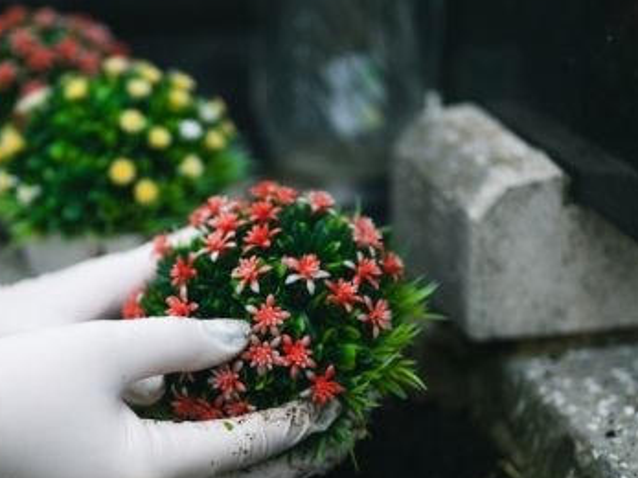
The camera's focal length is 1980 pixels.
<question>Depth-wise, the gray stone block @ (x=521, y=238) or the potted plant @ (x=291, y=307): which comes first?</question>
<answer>potted plant</answer>
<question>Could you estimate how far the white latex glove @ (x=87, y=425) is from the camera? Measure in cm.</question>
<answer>89.9</answer>
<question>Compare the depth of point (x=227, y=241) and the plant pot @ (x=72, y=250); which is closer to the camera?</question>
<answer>point (x=227, y=241)</answer>
